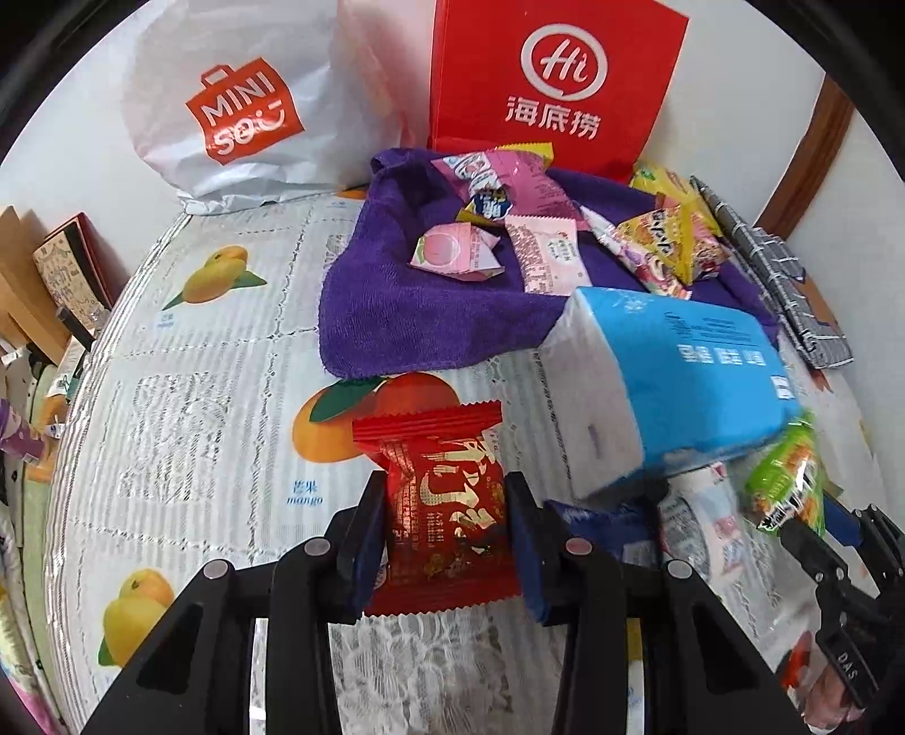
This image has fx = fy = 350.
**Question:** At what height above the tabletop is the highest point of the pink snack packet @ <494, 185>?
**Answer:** 6.4 centimeters

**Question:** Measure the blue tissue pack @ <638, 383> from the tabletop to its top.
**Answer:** 6.0 centimeters

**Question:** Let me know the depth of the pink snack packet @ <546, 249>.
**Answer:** 21.2 centimeters

